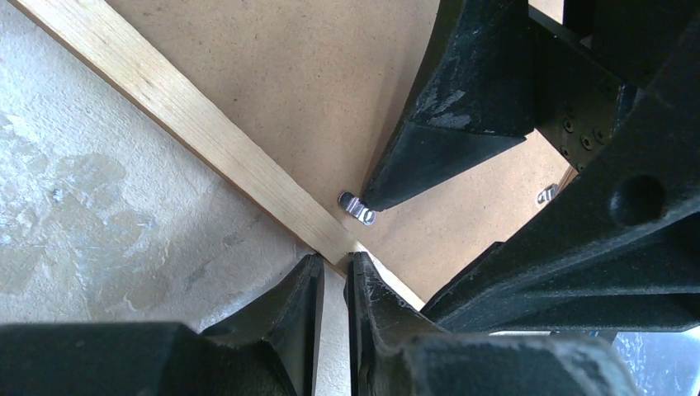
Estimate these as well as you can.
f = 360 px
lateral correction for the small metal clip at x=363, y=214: right
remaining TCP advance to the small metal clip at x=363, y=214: 0.02 m
